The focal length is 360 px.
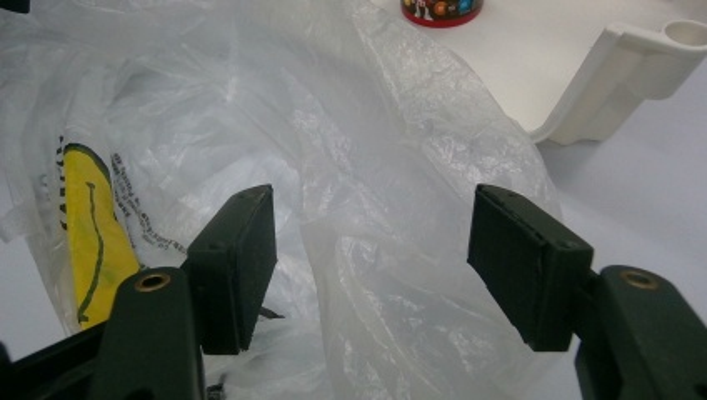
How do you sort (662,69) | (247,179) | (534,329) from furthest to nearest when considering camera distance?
(247,179) → (662,69) → (534,329)

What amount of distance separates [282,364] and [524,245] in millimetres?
127

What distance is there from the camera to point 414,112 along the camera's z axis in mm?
224

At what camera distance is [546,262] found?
72mm

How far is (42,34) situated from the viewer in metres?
0.242

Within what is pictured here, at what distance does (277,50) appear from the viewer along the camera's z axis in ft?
0.864

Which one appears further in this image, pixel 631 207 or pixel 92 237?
pixel 631 207

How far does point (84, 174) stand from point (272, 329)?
11.7 centimetres

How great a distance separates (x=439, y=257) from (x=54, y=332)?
20.4 cm

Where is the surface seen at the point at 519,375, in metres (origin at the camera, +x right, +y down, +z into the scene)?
(0.070, 0.074, 0.152)

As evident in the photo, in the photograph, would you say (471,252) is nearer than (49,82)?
Yes

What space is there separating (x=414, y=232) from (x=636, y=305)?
0.132m

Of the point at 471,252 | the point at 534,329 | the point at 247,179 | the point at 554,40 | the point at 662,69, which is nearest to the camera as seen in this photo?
the point at 534,329

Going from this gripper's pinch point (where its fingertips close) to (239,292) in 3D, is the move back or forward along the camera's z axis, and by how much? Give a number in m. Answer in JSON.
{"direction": "back", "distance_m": 0.040}

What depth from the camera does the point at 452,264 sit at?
18.0cm

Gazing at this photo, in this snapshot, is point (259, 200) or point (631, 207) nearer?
point (259, 200)

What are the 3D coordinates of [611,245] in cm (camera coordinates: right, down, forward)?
(12.7, 2.3, 17.6)

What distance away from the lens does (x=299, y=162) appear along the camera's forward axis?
0.719 ft

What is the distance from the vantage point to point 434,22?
0.895 ft

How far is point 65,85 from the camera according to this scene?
9.41 inches

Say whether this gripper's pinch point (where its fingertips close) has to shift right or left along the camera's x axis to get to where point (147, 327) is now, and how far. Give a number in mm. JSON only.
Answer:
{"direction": "left", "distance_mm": 41}

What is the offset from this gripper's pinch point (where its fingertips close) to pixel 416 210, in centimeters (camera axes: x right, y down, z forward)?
(2.5, 0.0, 8.5)

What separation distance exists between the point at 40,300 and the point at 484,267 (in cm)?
23.5

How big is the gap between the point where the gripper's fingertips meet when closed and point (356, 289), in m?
0.075

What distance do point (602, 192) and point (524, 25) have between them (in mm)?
149

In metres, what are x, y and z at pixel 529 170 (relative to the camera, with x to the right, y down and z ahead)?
(0.095, -0.015, 0.194)

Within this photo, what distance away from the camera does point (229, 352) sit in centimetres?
7.4
